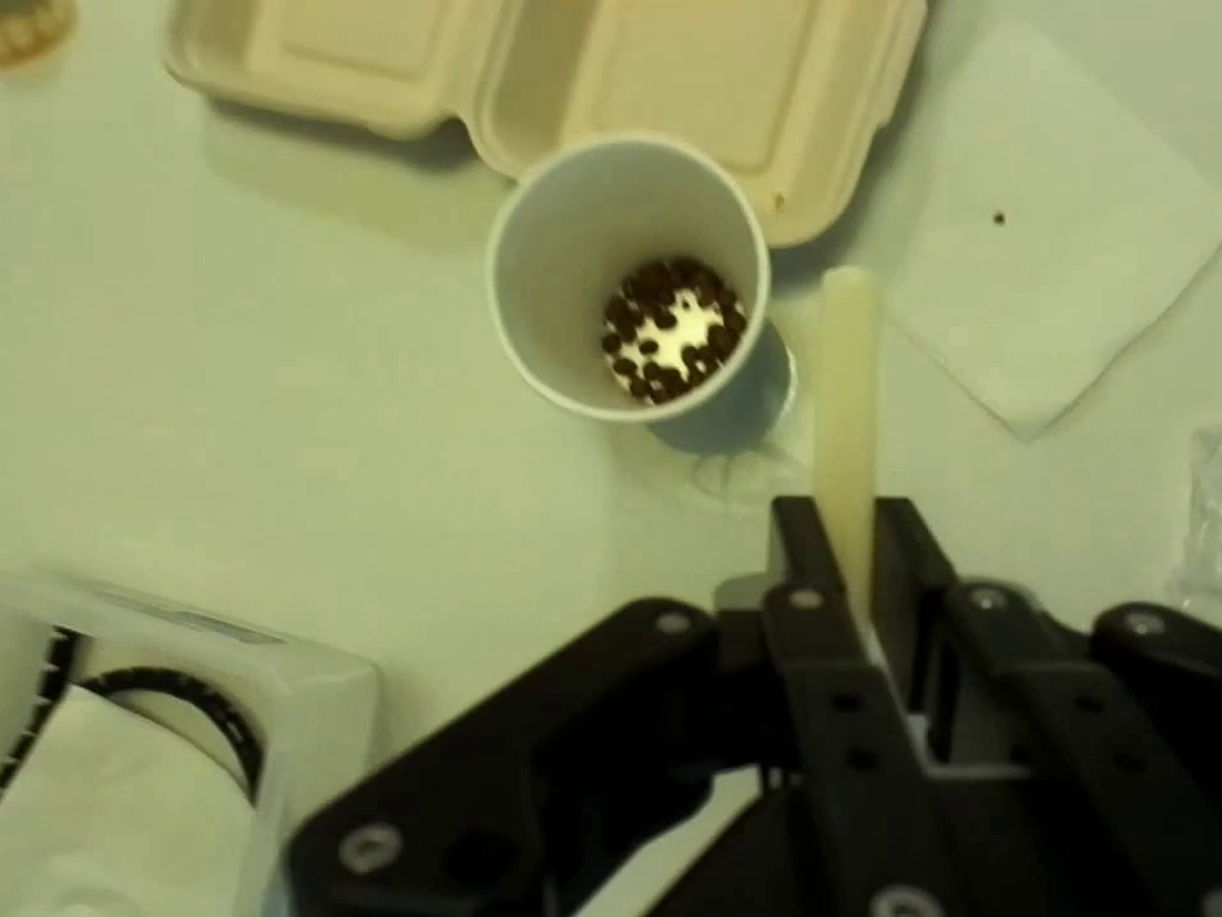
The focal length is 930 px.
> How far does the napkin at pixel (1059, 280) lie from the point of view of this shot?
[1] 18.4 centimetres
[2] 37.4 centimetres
2
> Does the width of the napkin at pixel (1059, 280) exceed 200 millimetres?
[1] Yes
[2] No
2
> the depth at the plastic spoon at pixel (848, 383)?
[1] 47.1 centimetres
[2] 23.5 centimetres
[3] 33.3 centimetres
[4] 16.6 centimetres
4
